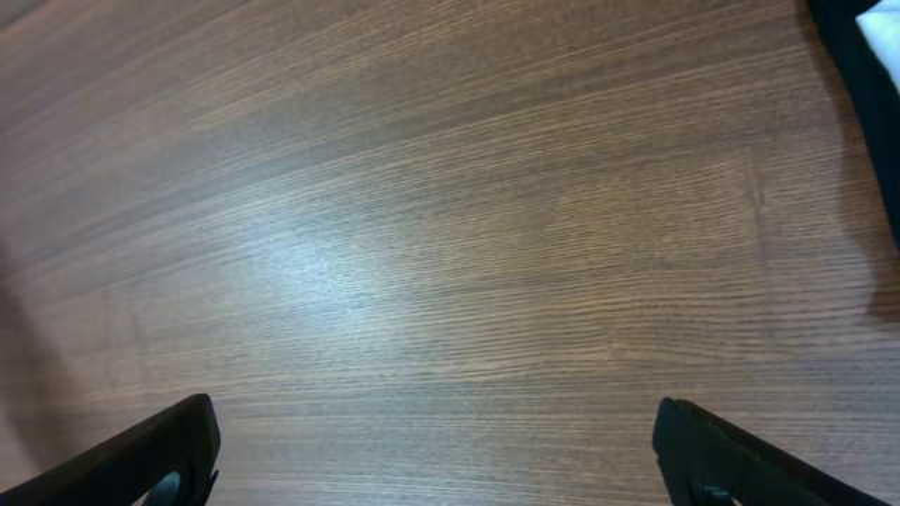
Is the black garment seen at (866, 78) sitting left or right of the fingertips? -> right
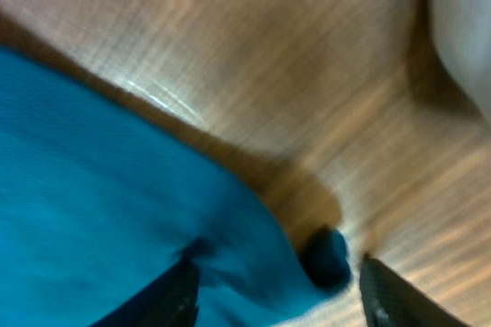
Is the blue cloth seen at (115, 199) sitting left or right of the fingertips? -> left
